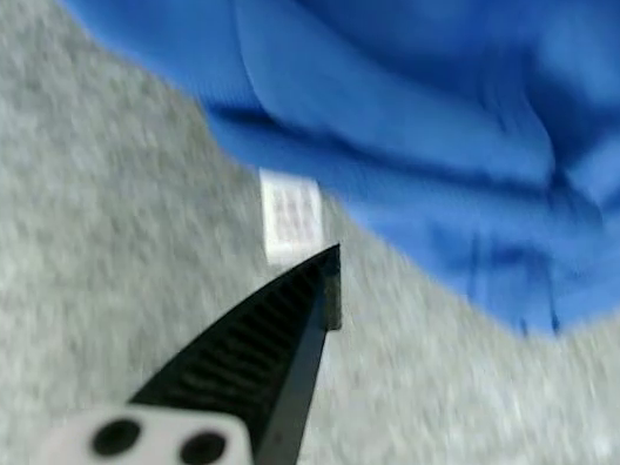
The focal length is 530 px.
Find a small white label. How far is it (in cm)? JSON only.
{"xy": [288, 211], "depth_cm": 16.3}
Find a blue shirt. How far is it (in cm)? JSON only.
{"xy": [462, 78], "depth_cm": 13.9}
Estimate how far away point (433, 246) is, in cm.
15.9
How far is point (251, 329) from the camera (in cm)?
9.9
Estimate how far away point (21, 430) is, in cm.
17.7
